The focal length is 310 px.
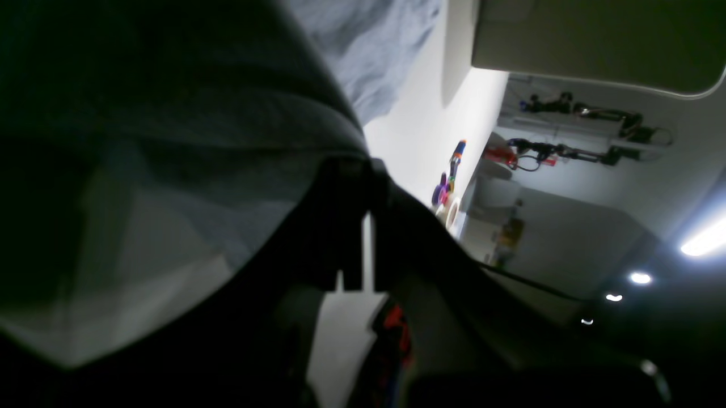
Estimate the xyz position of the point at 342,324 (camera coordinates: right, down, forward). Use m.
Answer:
(-0.036, 0.199, 0.514)

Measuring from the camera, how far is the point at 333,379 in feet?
1.826

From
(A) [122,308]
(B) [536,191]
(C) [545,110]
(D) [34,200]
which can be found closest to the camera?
(D) [34,200]

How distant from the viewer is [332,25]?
23.5cm

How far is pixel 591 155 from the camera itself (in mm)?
1669

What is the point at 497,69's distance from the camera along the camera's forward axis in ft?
2.436

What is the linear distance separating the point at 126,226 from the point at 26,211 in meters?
0.036

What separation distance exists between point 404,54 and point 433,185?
47.1 cm

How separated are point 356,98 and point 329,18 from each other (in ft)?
0.257

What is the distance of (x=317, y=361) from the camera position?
0.466 m

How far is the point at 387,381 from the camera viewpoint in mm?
655

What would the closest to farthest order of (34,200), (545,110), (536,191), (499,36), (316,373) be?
(34,200) < (316,373) < (499,36) < (545,110) < (536,191)

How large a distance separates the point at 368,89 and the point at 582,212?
441.2 centimetres

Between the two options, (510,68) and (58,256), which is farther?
(510,68)

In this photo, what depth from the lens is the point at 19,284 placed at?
119 mm

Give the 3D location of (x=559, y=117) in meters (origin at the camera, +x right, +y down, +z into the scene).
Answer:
(1.043, -0.464, 1.652)

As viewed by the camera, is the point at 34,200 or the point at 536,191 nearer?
the point at 34,200

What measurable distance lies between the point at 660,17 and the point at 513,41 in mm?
245

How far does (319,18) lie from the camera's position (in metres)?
0.225

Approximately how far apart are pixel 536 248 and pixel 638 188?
1592mm

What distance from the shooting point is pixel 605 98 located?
1.712 meters

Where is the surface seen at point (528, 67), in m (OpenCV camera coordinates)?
(0.371, -0.308, 0.697)

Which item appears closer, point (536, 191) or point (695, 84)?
point (695, 84)
